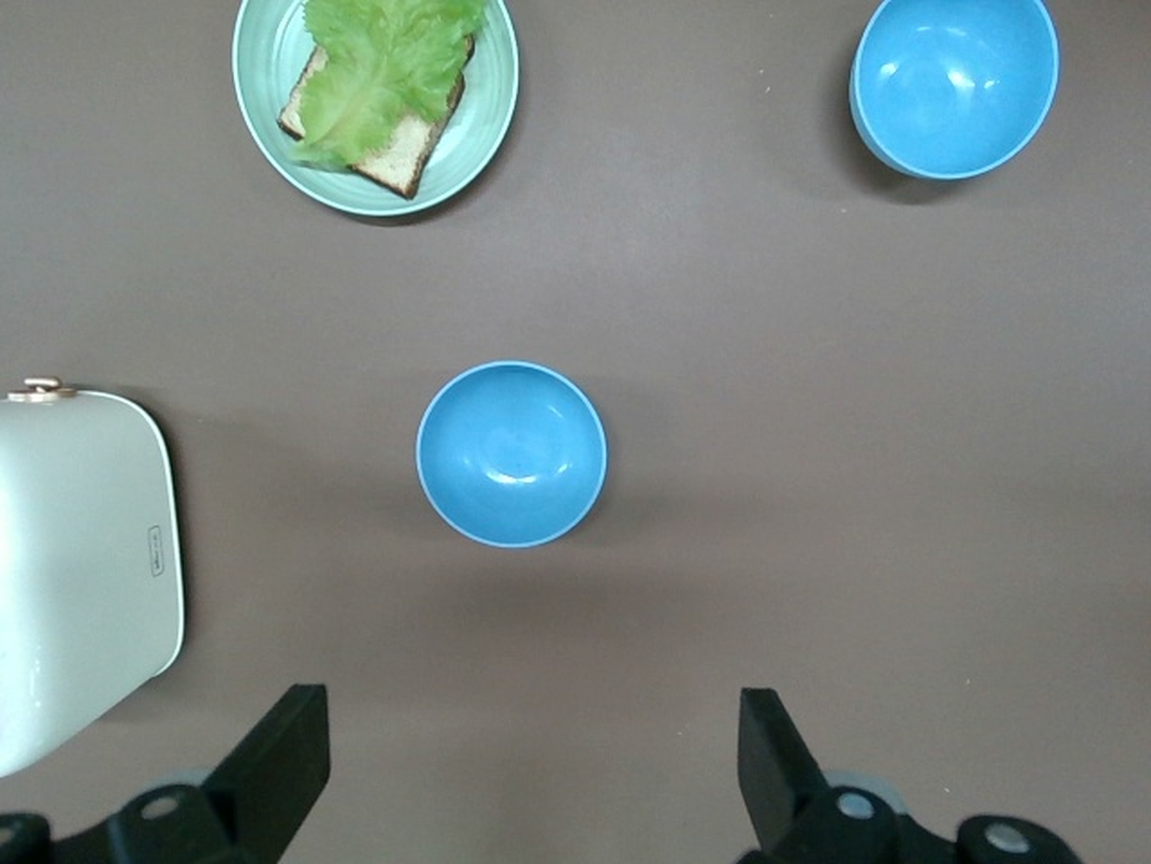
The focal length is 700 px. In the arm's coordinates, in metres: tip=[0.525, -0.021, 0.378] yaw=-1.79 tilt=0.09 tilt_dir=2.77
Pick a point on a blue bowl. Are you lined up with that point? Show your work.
Blue bowl: pixel (509, 440)
Spot straight below the gripper: (574, 437)
Error right in the picture ≈ -0.050 m
Error up in the picture ≈ -0.003 m
Picture right, in the arm's axes = (cos(yaw), sin(yaw)) = (cos(-1.79), sin(-1.79)) = (-0.217, -0.976)
Picture up, in the arm's axes = (-sin(yaw), cos(yaw)) = (0.976, -0.217)
Move = error right × picture right + error up × picture up = -0.050 × (-0.217, -0.976) + (-0.003) × (0.976, -0.217) = (0.008, 0.049) m
Goal = tip + move = (0.525, -0.021) + (0.008, 0.049) = (0.533, 0.028) m
Distance to move = √(0.008² + 0.049²) = 0.050 m
Lined up (within 0.02 m)? 0.050 ≥ 0.02, so no
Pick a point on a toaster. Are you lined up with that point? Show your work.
Toaster: pixel (90, 539)
Spot straight below the gripper: (574, 437)
Error right in the picture ≈ -0.312 m
Error up in the picture ≈ -0.047 m
Picture right, in the arm's axes = (cos(yaw), sin(yaw)) = (cos(-1.79), sin(-1.79)) = (-0.217, -0.976)
Picture up, in the arm's axes = (-sin(yaw), cos(yaw)) = (0.976, -0.217)
Move = error right × picture right + error up × picture up = -0.312 × (-0.217, -0.976) + (-0.047) × (0.976, -0.217) = (0.022, 0.315) m
Goal = tip + move = (0.525, -0.021) + (0.022, 0.315) = (0.547, 0.294) m
Distance to move = √(0.022² + 0.315²) = 0.316 m
Lined up (within 0.02 m)? 0.316 ≥ 0.02, so no
